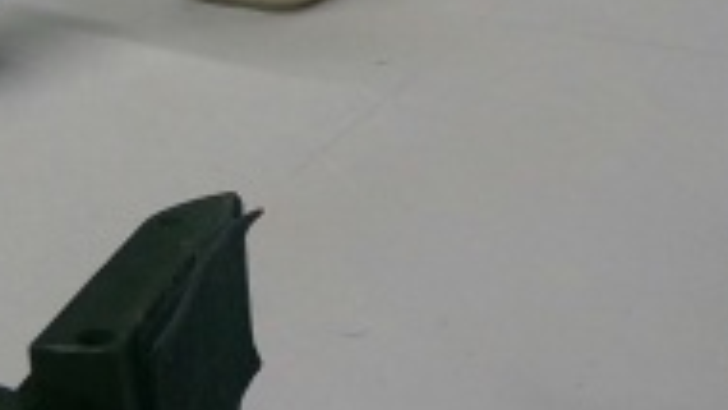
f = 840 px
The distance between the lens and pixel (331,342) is 201 mm.
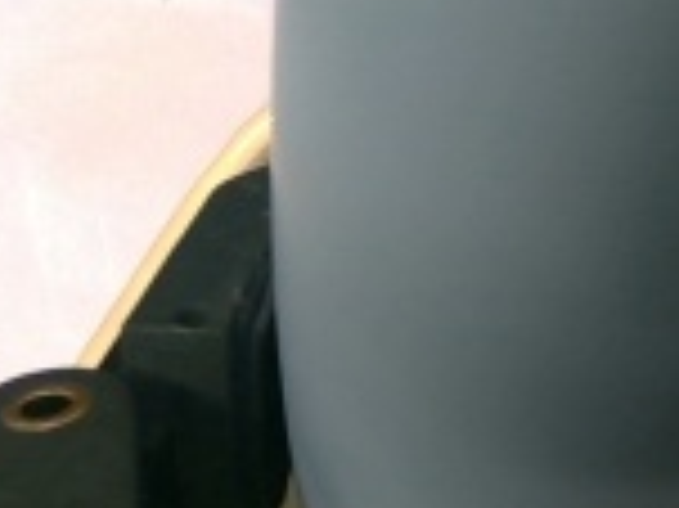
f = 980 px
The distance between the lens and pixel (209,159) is 303 mm.
